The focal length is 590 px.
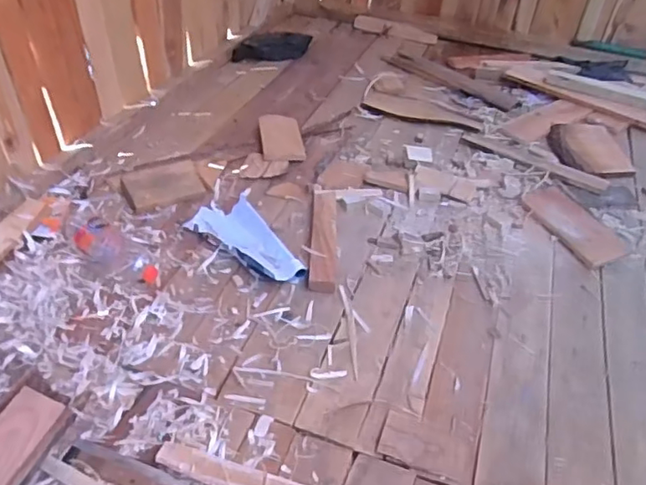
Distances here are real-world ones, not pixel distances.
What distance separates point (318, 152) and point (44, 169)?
592mm

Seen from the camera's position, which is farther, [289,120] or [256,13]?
[256,13]

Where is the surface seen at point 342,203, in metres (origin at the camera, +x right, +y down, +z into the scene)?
(0.042, -0.082, 1.241)

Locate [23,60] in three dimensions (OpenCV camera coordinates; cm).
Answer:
(-57.5, -34.9, 112.8)

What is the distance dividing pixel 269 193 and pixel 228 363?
45.8 cm

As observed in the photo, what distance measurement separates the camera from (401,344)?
0.97 meters

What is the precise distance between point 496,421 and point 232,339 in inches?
16.46

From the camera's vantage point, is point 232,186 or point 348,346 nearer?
point 348,346

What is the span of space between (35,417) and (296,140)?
82.3 centimetres

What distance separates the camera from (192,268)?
3.448 feet

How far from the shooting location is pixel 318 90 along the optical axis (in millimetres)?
1679

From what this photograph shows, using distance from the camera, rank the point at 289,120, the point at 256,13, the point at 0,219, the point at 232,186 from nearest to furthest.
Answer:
the point at 0,219, the point at 232,186, the point at 289,120, the point at 256,13

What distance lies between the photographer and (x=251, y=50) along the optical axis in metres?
1.80

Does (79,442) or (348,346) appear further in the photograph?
(348,346)

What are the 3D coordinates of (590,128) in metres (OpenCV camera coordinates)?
(0.711, -0.304, 1.564)

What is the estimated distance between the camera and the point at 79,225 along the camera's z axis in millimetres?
1033

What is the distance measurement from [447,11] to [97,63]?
130.8 centimetres

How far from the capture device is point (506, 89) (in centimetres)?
176.1

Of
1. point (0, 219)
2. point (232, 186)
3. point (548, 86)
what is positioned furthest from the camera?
point (548, 86)

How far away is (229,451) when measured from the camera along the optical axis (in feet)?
2.55

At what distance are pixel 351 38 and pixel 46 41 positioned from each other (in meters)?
1.15

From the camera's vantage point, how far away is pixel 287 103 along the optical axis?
162.3 cm

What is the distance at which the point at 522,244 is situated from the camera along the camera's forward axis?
118.5 cm
